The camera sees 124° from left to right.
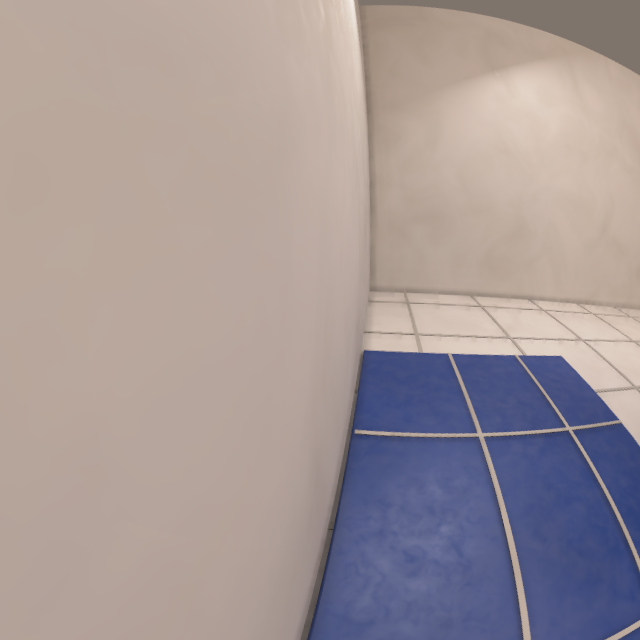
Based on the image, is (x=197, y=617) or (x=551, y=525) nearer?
(x=197, y=617)

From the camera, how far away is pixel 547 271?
5.137 feet

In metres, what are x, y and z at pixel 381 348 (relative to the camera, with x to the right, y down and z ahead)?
(0.237, 0.110, 1.116)

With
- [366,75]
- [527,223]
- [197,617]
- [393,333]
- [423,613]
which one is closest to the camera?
[197,617]

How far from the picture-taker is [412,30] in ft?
3.844

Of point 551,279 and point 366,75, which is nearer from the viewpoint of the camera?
point 366,75

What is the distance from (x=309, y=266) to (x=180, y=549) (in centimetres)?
20.5

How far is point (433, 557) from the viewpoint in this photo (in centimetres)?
34.5

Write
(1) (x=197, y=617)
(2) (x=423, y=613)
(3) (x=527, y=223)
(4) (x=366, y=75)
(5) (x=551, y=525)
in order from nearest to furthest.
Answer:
(1) (x=197, y=617), (2) (x=423, y=613), (5) (x=551, y=525), (4) (x=366, y=75), (3) (x=527, y=223)

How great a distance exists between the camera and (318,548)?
0.346 m

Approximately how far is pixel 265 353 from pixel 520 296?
2065mm

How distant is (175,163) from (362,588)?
1.704 ft

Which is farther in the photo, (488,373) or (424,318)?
(424,318)

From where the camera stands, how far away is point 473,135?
54.49 inches

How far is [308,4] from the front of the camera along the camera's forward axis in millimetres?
163

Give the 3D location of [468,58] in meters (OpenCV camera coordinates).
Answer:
(0.943, -1.660, 1.175)

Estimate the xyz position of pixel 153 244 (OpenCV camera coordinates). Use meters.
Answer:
(-0.042, -0.019, 0.065)

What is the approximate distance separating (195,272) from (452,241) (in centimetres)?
185.2

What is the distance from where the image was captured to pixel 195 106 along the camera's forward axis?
0.228 ft

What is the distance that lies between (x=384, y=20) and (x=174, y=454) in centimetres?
231.8

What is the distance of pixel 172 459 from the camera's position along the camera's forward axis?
0.236ft

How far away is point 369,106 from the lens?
4.762ft

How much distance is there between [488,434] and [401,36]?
2.174 meters
